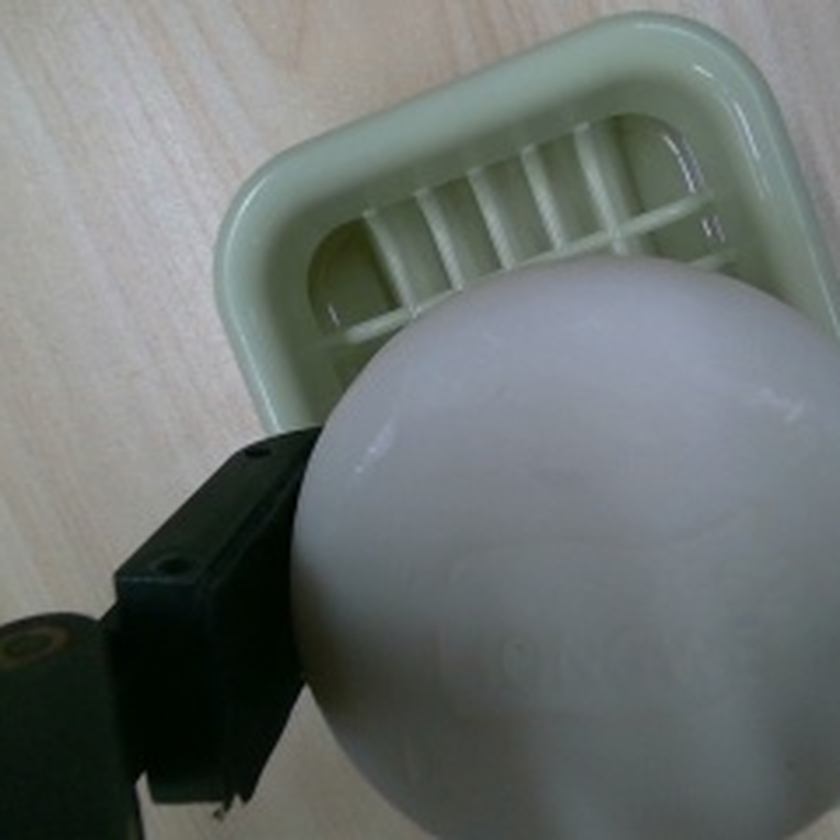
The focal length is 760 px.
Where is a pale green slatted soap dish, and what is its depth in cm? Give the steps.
Location: (281, 229)
Edges: (218, 253), (798, 179)
Size in the image = sqrt((798 - 218)^2 + (253 - 179)^2) = 585 px
Physical size ≈ 8.1 cm
Depth = focal length * physical size / size in the image = 760 * 8.1 / 585 = 10.5 cm
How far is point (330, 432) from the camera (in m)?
0.074
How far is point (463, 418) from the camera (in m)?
0.068
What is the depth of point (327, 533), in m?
0.072
